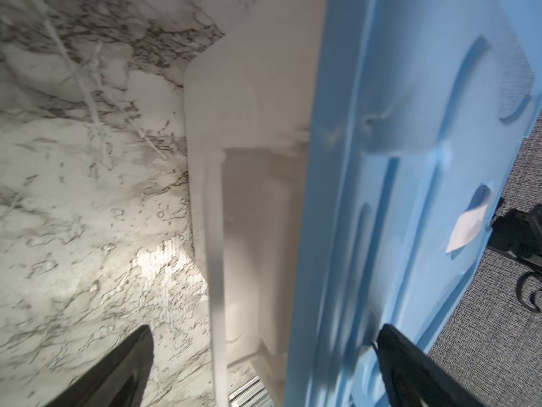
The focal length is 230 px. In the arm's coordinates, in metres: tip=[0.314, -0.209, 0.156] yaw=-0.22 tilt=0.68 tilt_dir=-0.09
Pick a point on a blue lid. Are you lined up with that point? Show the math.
Blue lid: pixel (435, 74)
Going straight down, the gripper lands at: (261, 340)
Offset right in the picture: about 0.035 m
Offset up in the picture: about 0.091 m
Picture right, in the arm's axes = (cos(yaw), sin(yaw)) = (cos(-0.22), sin(-0.22)) = (0.976, -0.218)
Picture up, in the arm's axes = (-sin(yaw), cos(yaw)) = (0.218, 0.976)
Move = offset right * picture right + offset up * picture up = 0.035 * (0.976, -0.218) + 0.091 * (0.218, 0.976) = (0.054, 0.081) m
Goal = tip + move = (0.314, -0.209) + (0.054, 0.081) = (0.368, -0.128) m
Distance to move = sqrt(0.054^2 + 0.081^2) = 0.097 m
Lined up (within 0.02 m)? 0.097 >= 0.02, so no
